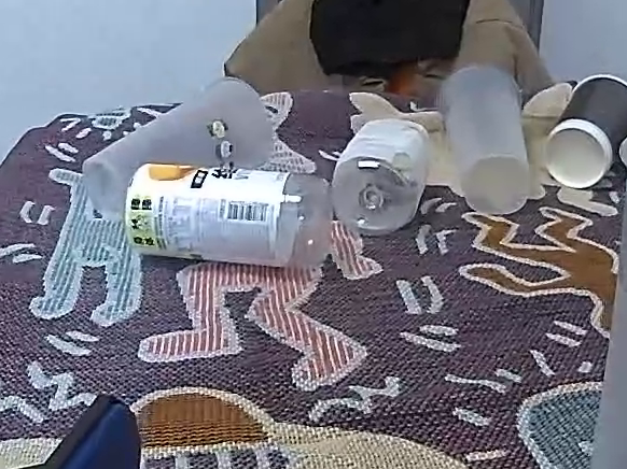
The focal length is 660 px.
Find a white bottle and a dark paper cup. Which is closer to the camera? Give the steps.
White bottle: at (182, 211), depth ≈ 40.4 cm
Dark paper cup: at (607, 109), depth ≈ 62.7 cm
Compare the depths: 40.4 < 62.7
Closer to the camera: white bottle
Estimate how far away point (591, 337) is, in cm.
38.2
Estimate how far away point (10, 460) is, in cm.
24.9
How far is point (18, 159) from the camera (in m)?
0.535
